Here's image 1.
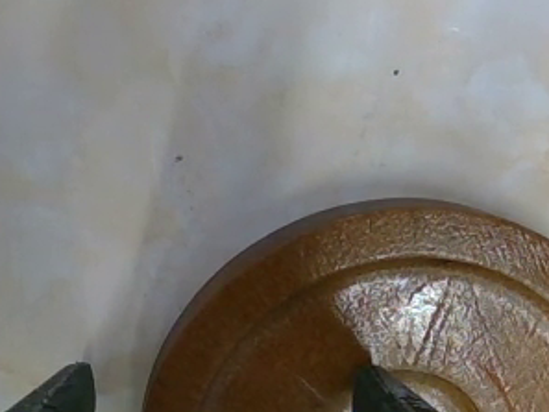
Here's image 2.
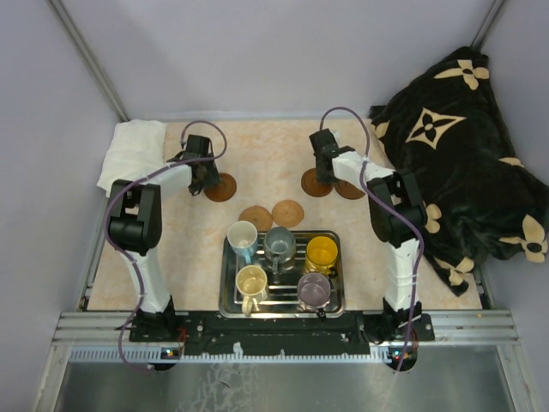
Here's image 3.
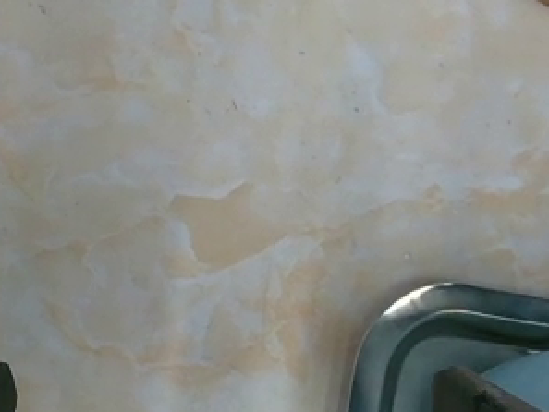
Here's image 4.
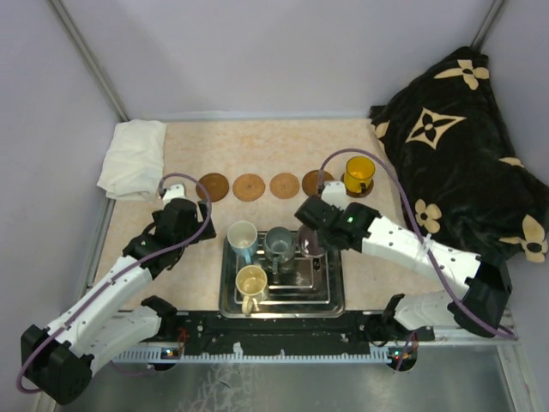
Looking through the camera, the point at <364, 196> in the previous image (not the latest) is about 0.272m away.
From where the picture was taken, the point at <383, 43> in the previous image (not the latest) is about 0.280m away.
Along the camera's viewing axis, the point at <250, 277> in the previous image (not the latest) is 0.260m out.
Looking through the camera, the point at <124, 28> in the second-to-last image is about 0.262m away.
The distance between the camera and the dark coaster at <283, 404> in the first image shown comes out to 0.145m.
